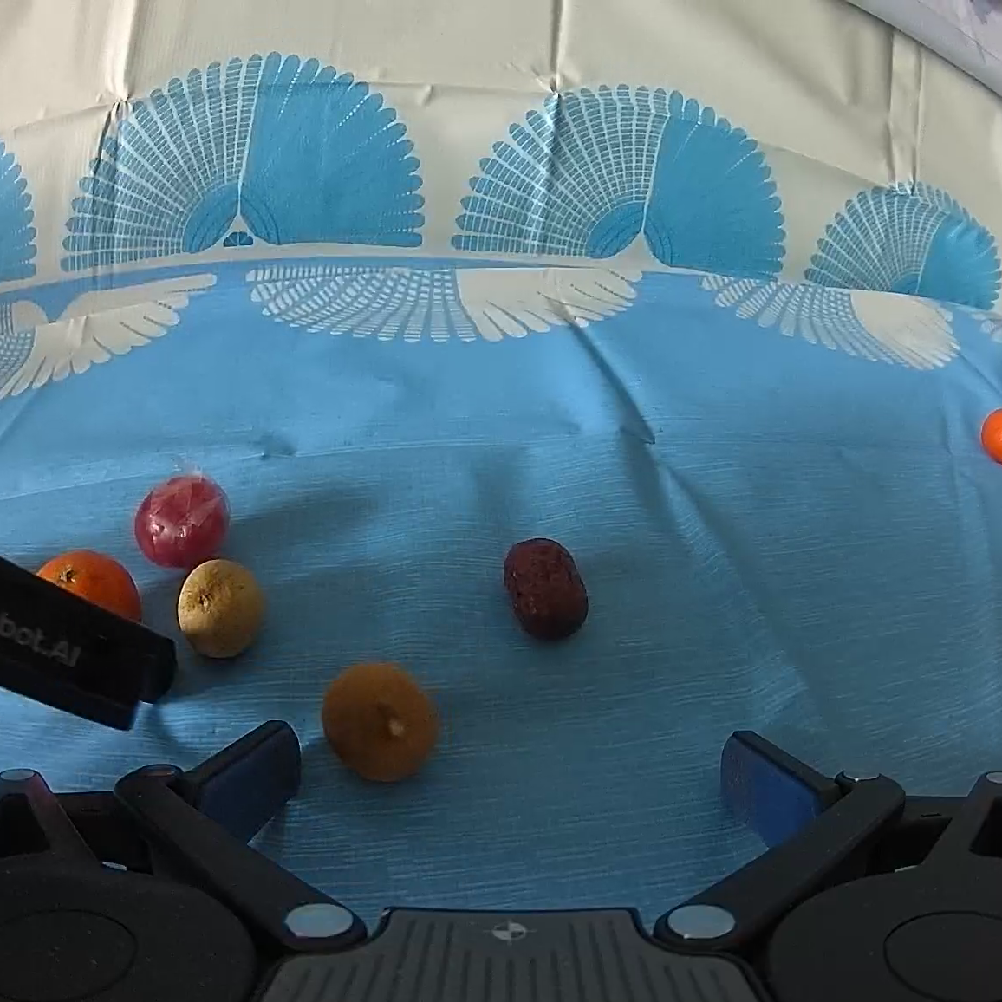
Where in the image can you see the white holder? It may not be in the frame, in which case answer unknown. unknown
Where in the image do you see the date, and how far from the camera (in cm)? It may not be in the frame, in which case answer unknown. (544, 588), 17.7 cm
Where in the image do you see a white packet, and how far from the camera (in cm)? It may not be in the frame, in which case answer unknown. unknown
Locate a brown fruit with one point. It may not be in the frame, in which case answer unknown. (380, 719)
